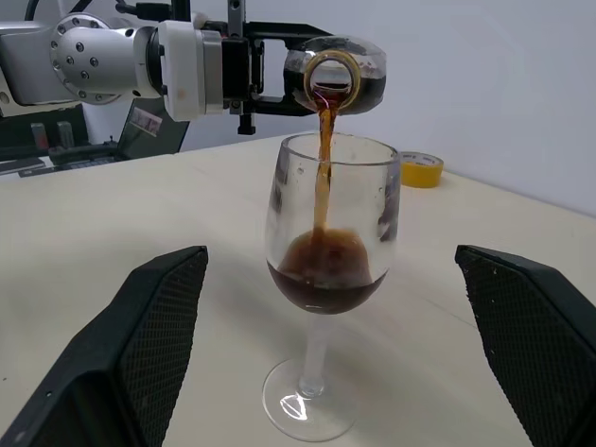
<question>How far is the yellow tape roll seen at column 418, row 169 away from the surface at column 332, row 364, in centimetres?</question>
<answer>41.5 cm.</answer>
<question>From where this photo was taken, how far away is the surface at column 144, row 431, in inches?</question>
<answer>2.5 in.</answer>
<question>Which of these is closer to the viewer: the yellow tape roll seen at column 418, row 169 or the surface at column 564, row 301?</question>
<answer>The surface at column 564, row 301.</answer>
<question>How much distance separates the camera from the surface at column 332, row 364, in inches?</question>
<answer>11.2 in.</answer>
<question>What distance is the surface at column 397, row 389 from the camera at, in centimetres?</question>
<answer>26.9 cm.</answer>
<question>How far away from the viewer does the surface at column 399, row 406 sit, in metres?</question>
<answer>0.256 m.</answer>
